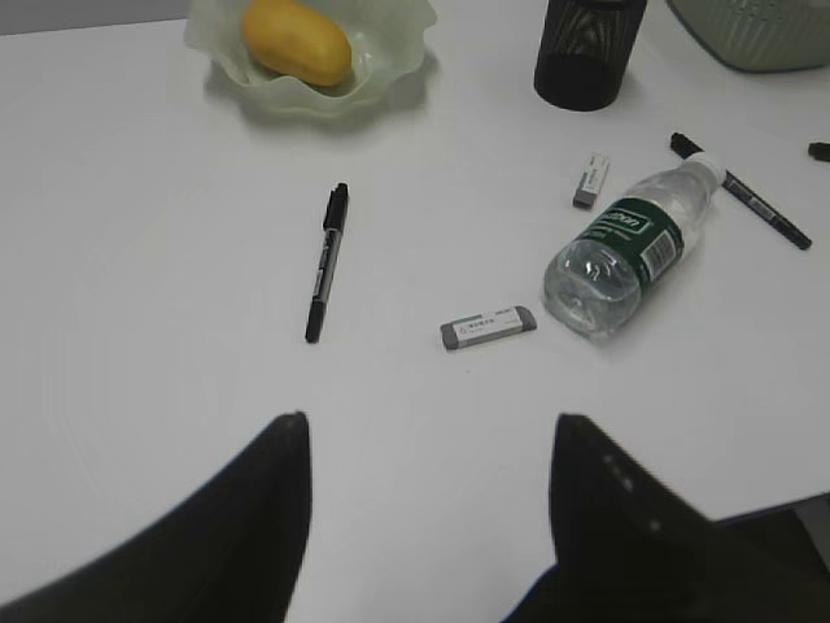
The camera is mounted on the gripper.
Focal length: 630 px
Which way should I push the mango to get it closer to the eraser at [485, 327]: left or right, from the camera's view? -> right
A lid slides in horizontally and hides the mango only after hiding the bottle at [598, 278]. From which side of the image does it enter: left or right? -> right
